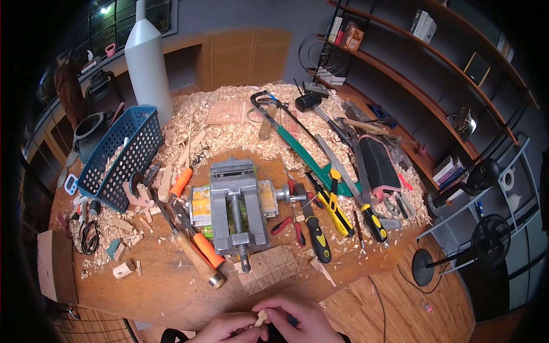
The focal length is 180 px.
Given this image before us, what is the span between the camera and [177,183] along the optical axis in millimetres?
355

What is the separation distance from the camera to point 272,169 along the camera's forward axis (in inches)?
17.85

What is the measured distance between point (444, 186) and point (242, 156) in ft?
4.361

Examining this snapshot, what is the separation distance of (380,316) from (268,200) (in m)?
1.216

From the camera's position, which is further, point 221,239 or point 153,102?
point 153,102

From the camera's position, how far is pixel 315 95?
1.799 feet

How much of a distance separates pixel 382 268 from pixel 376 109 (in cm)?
123.4

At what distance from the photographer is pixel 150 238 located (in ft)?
0.973

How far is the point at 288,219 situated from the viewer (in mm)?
382

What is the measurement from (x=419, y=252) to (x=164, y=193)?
68.02 inches

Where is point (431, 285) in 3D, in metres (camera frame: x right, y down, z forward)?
(1.270, 0.821, 0.964)

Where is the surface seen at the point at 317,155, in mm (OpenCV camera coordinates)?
(89, -103, 495)

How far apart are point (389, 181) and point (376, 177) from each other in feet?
0.135

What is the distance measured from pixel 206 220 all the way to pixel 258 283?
15.7 cm

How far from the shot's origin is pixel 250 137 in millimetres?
475

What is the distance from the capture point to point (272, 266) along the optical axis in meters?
0.322

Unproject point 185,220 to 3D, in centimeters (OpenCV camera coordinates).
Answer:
(-21.6, 6.4, 33.2)

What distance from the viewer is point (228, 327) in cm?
18.6

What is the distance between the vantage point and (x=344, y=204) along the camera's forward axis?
0.436 m

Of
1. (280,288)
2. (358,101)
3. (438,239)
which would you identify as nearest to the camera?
(280,288)

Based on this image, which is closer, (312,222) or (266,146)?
(312,222)

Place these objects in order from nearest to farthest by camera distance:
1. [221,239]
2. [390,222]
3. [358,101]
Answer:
[221,239] < [390,222] < [358,101]

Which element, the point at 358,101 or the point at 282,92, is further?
the point at 358,101
